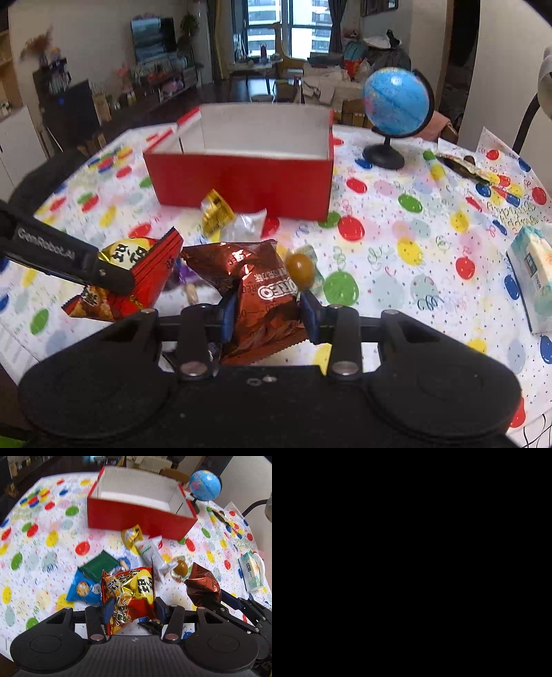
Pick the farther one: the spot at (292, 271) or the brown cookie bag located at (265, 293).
the spot at (292, 271)

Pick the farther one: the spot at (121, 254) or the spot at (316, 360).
the spot at (316, 360)

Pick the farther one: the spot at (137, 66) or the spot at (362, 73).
the spot at (137, 66)

